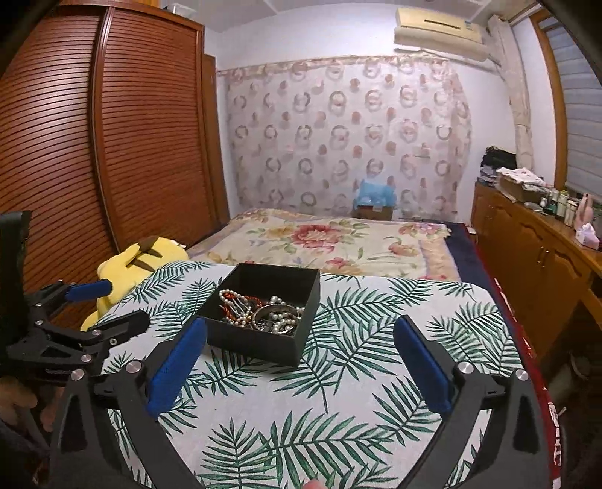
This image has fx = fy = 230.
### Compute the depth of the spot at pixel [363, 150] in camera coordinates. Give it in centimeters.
Approximately 185.4 cm.

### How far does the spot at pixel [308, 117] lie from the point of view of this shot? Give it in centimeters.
Around 182.3 cm.

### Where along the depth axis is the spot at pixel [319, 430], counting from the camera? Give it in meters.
Roughly 0.173 m from the viewpoint.

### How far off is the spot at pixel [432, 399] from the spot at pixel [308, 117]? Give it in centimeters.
Estimated: 217.3 cm.

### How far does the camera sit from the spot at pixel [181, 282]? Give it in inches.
16.5 in.

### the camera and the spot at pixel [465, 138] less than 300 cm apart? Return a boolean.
true

